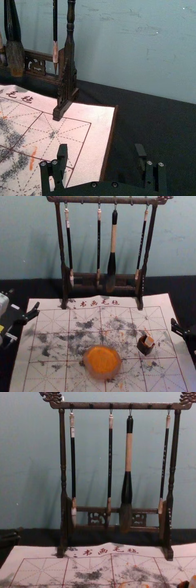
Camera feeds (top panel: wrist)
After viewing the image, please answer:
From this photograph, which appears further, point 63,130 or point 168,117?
point 168,117

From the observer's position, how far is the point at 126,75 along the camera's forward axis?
0.413 metres

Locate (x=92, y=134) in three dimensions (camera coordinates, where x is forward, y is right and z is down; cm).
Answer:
(28.3, -1.1, 6.5)

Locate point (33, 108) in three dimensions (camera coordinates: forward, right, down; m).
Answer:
(0.321, -0.130, 0.021)

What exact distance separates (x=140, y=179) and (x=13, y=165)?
17.9 centimetres

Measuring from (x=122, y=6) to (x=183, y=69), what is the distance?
19.7 centimetres

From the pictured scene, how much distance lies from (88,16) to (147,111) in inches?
10.01

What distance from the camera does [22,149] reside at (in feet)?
0.795

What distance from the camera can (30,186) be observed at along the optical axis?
201 mm

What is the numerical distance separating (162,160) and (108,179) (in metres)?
0.094

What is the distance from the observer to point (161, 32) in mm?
350

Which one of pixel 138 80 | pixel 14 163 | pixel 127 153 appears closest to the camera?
pixel 14 163

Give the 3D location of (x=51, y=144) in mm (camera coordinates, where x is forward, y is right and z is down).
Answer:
(256, -75, 75)

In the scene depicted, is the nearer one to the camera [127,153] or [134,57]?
[127,153]

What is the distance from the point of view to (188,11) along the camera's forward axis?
12.67 inches

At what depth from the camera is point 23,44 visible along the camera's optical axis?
17.14 inches

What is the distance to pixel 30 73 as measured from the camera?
0.325 meters

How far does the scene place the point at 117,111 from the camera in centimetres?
33.8

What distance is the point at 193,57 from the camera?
36.0 cm

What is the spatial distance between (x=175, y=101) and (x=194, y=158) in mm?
167

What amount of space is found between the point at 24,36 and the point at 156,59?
345 millimetres

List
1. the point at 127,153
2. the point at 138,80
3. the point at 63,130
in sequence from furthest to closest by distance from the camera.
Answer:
the point at 138,80
the point at 63,130
the point at 127,153
